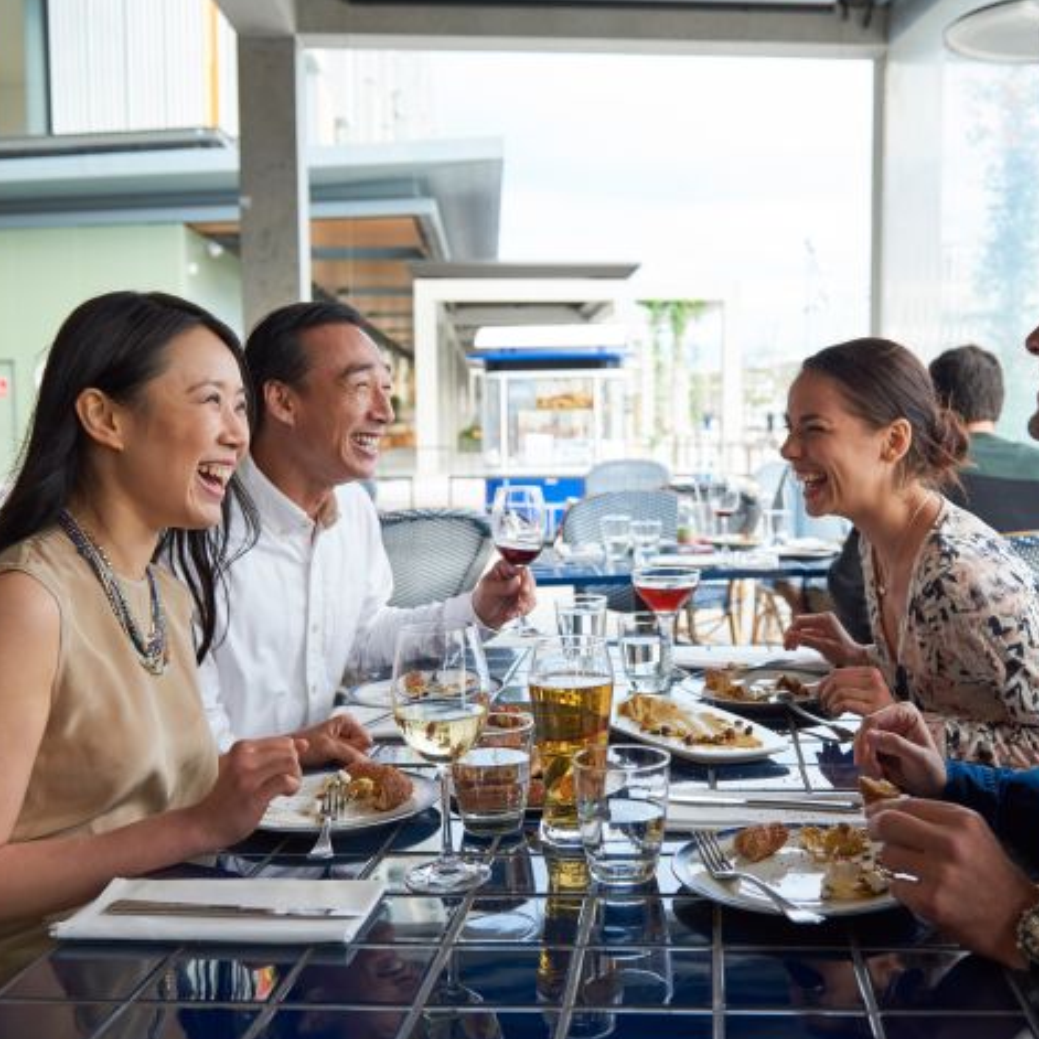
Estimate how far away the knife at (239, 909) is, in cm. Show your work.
Opposite edges: (106, 906), (339, 913)
Actual span across the view ≈ 23.2 cm
Span in the image = √((339 − 106)² + (913 − 906)²) = 233 px
Focal length ≈ 1190 px
Distance from the camera = focal length × actual span / span in the image = 1190 × 23.2 / 233 = 118.5 cm
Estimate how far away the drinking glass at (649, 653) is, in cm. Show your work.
Opposite edges: (646, 613), (646, 693)
Actual span across the view ≈ 15.4 cm
Span in the image = 693 − 613 = 80 px
Distance from the camera = focal length × actual span / span in the image = 1190 × 15.4 / 80 = 229.1 cm
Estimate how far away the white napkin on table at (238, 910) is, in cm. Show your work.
Opposite edges: (75, 912), (377, 910)
Actual span across the view ≈ 29.7 cm
Span in the image = √((377 − 75)² + (912 − 910)²) = 302 px
Distance from the camera = focal length × actual span / span in the image = 1190 × 29.7 / 302 = 117.0 cm
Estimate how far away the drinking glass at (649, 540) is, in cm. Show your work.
Opposite edges: (649, 519), (646, 566)
Actual span across the view ≈ 19.0 cm
Span in the image = √((649 − 646)² + (566 − 519)²) = 47 px
Distance from the camera = focal length × actual span / span in the image = 1190 × 19.0 / 47 = 481.1 cm
